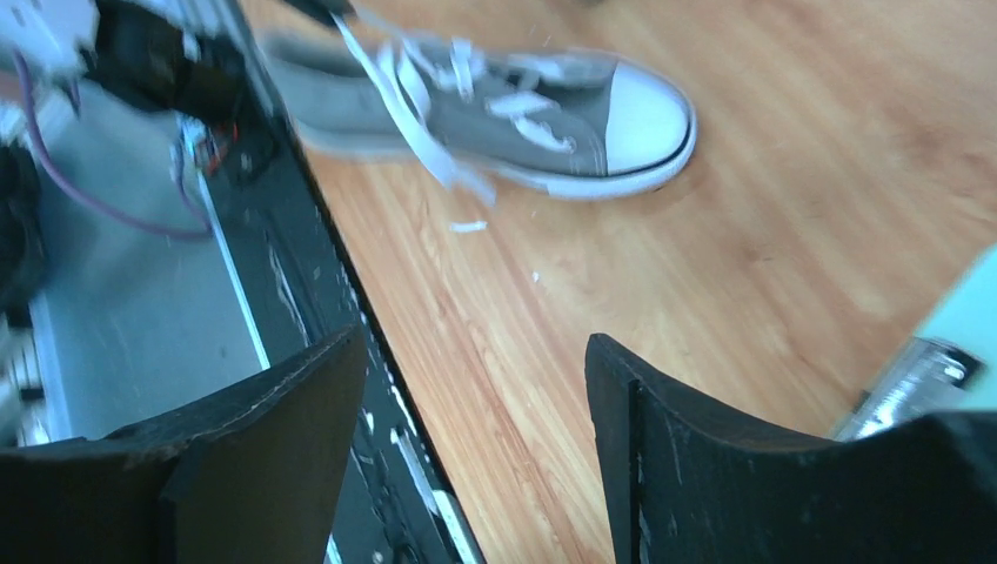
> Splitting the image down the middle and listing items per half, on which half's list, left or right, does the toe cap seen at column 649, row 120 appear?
right
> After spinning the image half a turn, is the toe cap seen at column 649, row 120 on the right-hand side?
no
